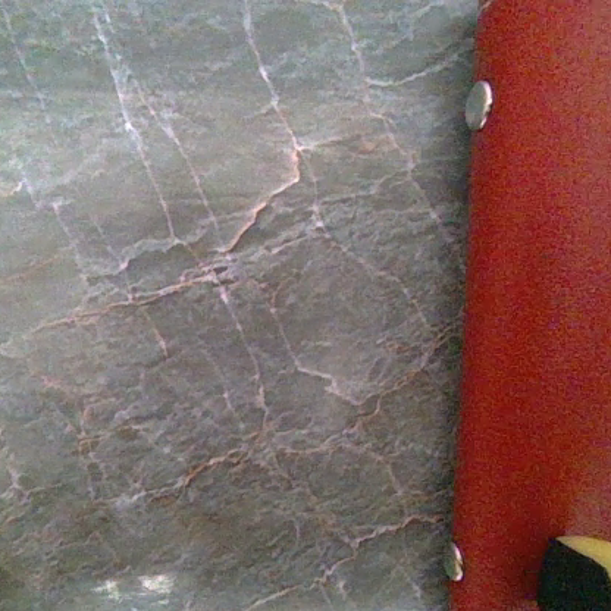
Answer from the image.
Does the direction the gripper faces take it within 28 mm of the card holder @ (592, 294)? Write 1 for yes and 0 for no. Answer: 0
Along the approach direction, how far is the card holder @ (592, 294) past the fingertips? Answer: 14 mm.
